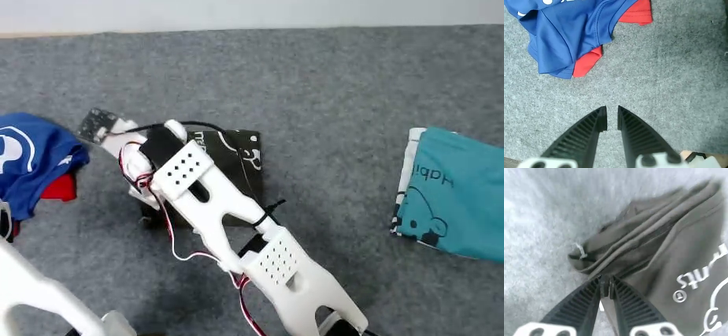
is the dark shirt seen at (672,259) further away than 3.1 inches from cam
Yes
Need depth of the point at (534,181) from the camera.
6.2 inches
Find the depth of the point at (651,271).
6.7 inches
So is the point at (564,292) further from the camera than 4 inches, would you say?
Yes
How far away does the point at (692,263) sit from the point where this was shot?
6.6 inches
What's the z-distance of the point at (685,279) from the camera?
6.7 inches
